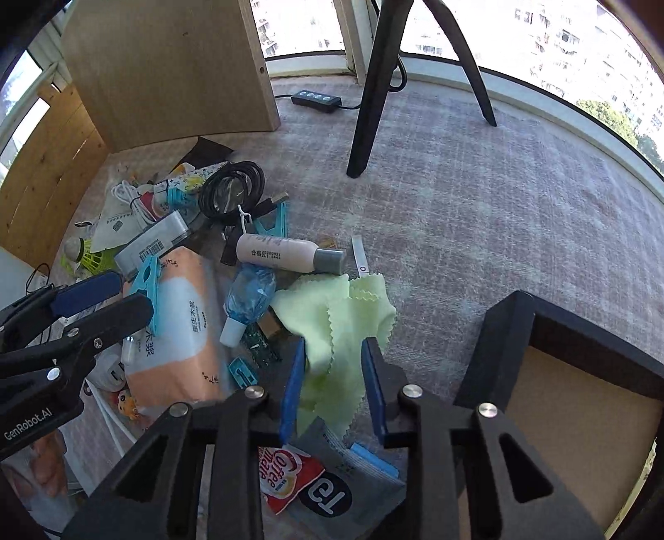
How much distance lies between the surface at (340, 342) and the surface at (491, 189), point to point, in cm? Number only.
16.9
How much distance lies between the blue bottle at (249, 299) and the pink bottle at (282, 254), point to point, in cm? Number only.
3.6
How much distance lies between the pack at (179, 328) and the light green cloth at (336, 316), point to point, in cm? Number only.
9.6
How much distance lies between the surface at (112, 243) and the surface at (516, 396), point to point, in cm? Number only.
37.2
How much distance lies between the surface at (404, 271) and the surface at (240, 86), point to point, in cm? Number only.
24.4
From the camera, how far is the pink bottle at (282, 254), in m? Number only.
0.152
